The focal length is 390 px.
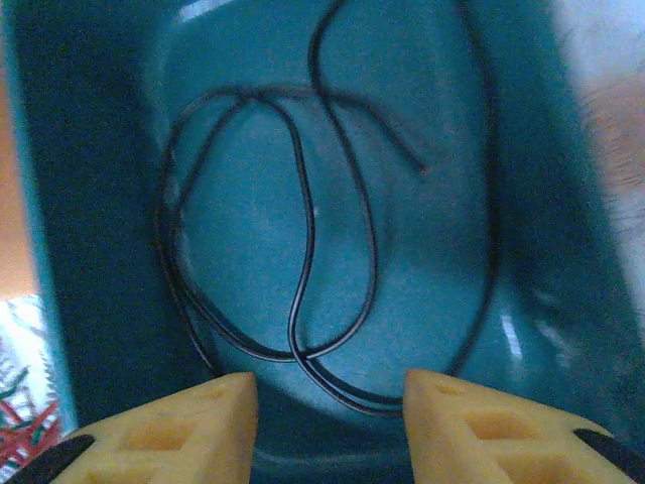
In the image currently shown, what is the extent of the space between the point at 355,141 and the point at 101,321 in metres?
0.12

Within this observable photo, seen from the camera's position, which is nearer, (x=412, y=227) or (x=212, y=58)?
(x=412, y=227)

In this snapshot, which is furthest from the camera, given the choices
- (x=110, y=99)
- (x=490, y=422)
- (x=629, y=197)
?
(x=110, y=99)

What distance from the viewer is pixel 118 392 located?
0.13 meters

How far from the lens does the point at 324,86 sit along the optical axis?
16.9 centimetres

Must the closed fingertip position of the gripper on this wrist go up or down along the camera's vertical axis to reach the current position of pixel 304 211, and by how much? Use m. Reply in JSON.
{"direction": "up", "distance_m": 0.049}

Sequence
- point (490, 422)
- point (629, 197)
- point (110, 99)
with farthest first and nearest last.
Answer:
point (110, 99)
point (629, 197)
point (490, 422)

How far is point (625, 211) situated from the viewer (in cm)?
14.4

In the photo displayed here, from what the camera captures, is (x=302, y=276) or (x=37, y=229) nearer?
(x=37, y=229)

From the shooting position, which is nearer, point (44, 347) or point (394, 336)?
point (394, 336)

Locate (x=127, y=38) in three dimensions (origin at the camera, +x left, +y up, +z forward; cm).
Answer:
(9.2, 9.4, 18.1)

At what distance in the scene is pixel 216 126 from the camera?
0.18 m

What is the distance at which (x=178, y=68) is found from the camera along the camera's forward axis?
18.8cm

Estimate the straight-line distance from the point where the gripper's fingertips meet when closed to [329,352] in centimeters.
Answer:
7.5

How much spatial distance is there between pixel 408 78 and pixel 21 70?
143 millimetres

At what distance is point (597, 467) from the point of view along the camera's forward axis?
0.05 metres

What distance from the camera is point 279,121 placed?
17.4 cm

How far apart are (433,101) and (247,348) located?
0.13 m

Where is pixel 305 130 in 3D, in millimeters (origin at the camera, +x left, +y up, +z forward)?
(8, 48, 171)

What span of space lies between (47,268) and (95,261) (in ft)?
0.06

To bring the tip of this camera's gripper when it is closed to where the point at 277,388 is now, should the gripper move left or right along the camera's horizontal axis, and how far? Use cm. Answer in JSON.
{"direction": "left", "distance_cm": 2.2}

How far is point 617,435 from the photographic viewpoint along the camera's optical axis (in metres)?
0.11

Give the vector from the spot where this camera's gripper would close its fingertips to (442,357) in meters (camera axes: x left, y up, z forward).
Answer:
(-0.045, -0.010, 0.062)

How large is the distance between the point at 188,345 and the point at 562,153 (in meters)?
0.16

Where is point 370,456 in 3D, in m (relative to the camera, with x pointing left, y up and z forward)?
(-0.018, -0.088, 0.160)

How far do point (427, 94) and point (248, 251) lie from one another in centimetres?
10.1

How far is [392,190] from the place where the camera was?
0.16 m
